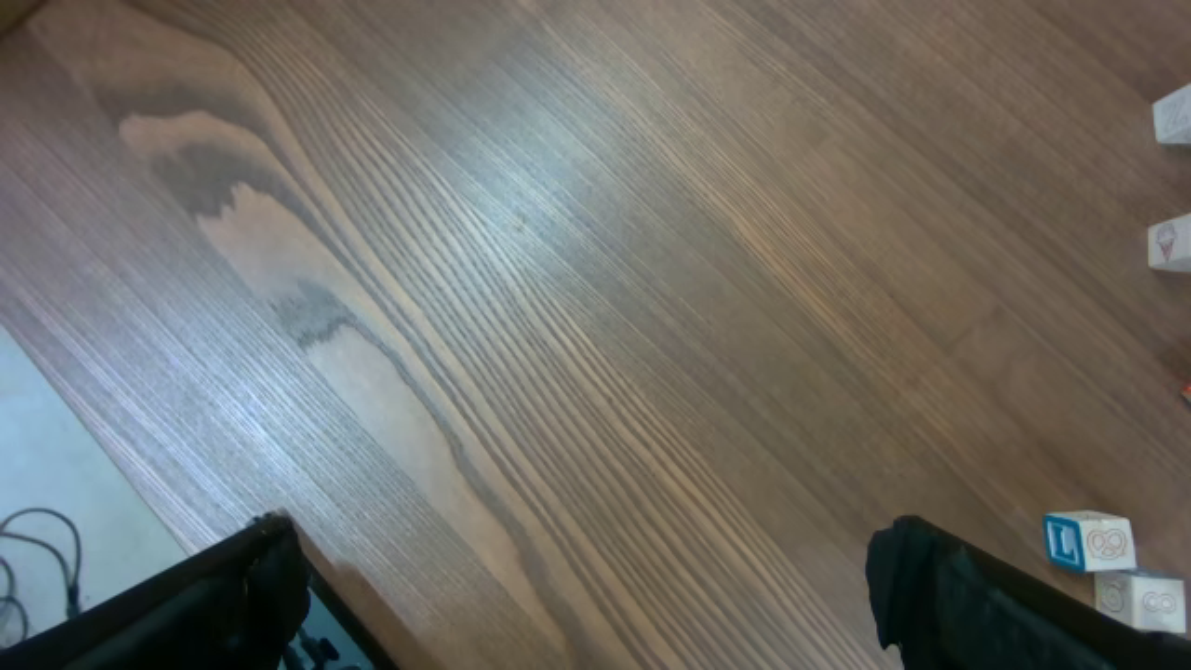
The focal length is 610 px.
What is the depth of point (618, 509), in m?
0.392
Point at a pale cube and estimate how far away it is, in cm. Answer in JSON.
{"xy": [1139, 596], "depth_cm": 35.5}
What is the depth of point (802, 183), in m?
0.420
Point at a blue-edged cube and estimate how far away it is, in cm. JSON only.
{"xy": [1089, 536], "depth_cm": 35.8}
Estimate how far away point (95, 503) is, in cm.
39.5
